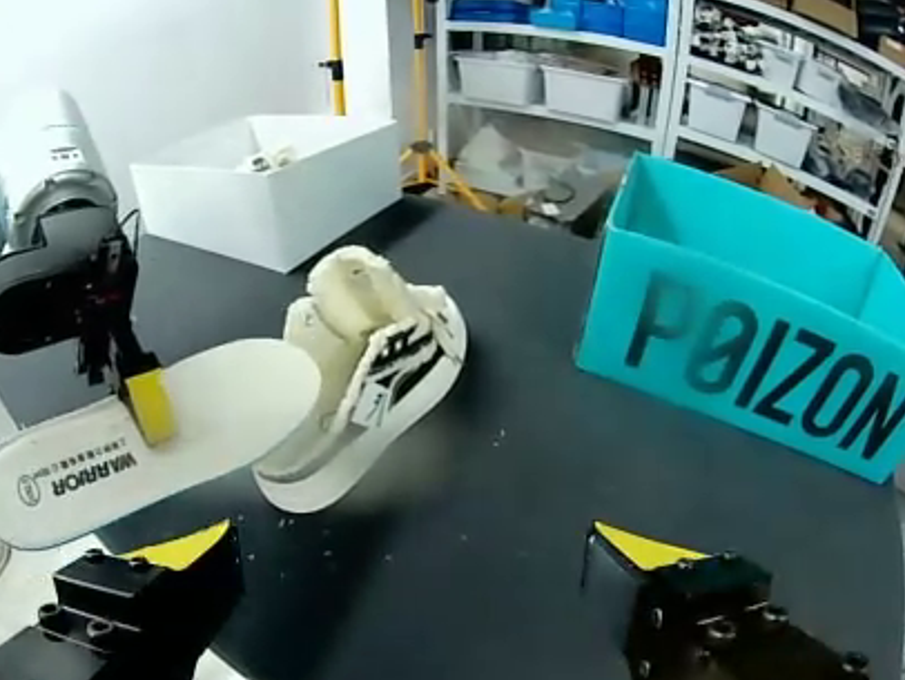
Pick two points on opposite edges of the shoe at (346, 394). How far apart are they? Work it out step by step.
Real size ≈ 19.3 cm
Edges: (286, 509), (405, 282)
Size in the image = √((405 − 286)² + (509 − 282)²) = 256 px
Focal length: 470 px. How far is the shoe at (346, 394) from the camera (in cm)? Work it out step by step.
Depth = focal length × real size / size in the image = 470 × 19.3 / 256 = 35.4 cm
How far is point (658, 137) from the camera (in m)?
1.815
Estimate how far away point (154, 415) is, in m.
0.229
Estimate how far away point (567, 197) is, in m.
1.849
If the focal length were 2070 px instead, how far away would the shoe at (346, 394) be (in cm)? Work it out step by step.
Depth = focal length × real size / size in the image = 2070 × 19.3 / 256 = 156.1 cm
